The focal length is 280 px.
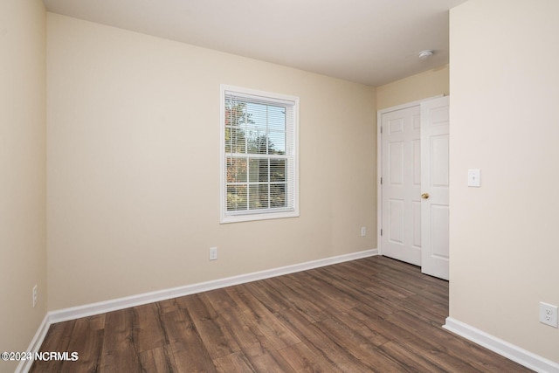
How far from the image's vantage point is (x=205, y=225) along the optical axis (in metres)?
2.89

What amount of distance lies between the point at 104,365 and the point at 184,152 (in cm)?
180

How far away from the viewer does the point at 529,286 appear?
175cm

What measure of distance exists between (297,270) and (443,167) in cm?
213

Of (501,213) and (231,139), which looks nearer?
(501,213)

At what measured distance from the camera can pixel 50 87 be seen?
7.32 ft

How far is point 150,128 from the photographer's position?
2.62 m

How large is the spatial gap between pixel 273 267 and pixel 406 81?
119 inches

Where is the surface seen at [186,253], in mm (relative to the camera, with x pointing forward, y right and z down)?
(2801, -940, 680)

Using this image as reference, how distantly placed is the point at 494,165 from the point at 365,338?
5.00 ft

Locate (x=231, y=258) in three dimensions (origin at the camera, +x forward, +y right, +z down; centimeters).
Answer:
(304, -53, 79)

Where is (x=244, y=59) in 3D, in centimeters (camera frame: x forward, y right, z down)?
(309, -39, -141)

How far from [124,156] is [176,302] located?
1.44 m

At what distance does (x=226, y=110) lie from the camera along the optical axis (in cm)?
304

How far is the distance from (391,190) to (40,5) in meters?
4.17

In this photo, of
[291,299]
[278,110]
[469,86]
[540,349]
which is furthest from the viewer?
[278,110]

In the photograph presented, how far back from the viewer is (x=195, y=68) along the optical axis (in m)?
2.82

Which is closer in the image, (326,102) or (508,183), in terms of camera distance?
(508,183)

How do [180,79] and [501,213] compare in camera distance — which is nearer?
[501,213]

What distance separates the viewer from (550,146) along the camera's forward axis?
65.7 inches

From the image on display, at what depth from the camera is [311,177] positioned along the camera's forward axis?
11.8 ft

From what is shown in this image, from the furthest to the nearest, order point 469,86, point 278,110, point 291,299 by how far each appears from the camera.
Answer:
point 278,110
point 291,299
point 469,86

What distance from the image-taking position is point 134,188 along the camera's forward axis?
256 cm
